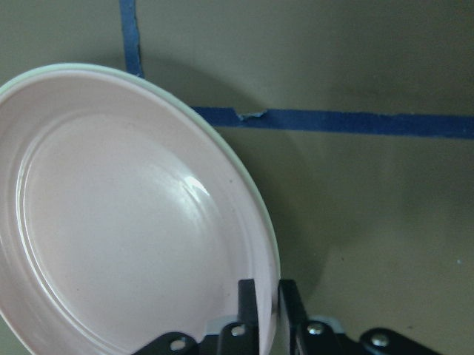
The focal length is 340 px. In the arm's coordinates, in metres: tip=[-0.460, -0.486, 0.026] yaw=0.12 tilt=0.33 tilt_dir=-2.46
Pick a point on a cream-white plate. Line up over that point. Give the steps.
Cream-white plate: at (135, 222)
Going straight down, the gripper lands at: (268, 293)
Offset right in the picture ≈ -0.083 m
Offset up in the picture ≈ 0.020 m
Picture right, in the arm's axes = (cos(yaw), sin(yaw)) = (cos(0.12), sin(0.12)) = (0.993, 0.120)
Picture up, in the arm's axes = (-sin(yaw), cos(yaw)) = (-0.120, 0.993)
Move = offset right × picture right + offset up × picture up = -0.083 × (0.993, 0.120) + 0.020 × (-0.120, 0.993) = (-0.085, 0.010) m
New position = tip + move = (-0.460, -0.486) + (-0.085, 0.010) = (-0.545, -0.476) m
Distance to move = √((-0.085)² + 0.010²) = 0.086 m
Lined up before moving (within 0.02 m)? 0.086 ≥ 0.02, so no
